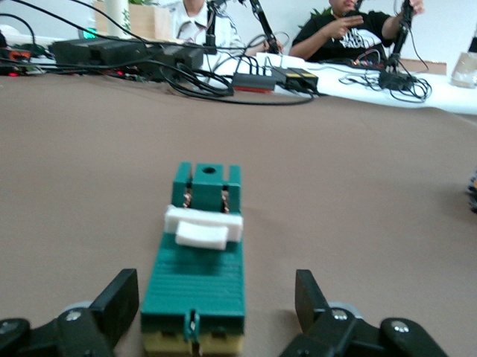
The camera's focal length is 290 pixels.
Operator: what depth is the white slider at [197, 228] at
I need it in inches.
Robot: Around 5.4 in.
Operator: Figure out the length of the white slider at [197, 228]. I need it in inches.
Robot: 1.5 in.
